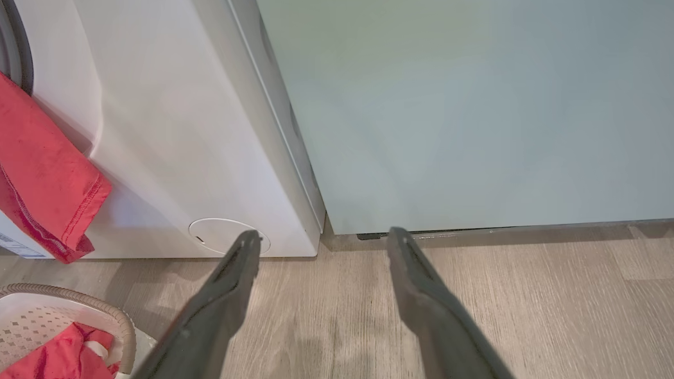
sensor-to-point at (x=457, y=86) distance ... 22.8 cm.
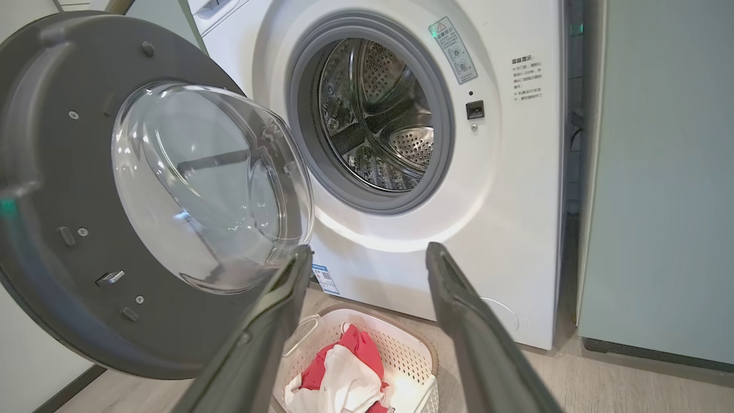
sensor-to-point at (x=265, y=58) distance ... 51.6 cm.
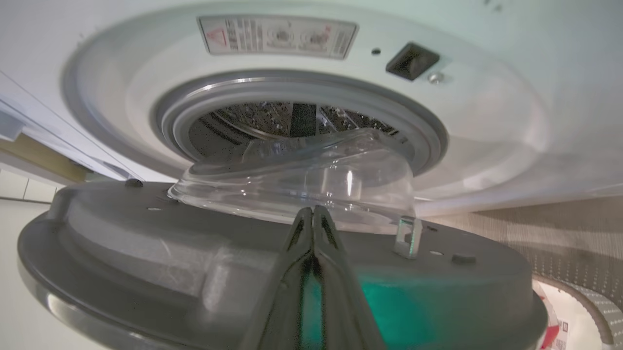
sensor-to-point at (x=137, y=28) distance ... 11.6 cm.
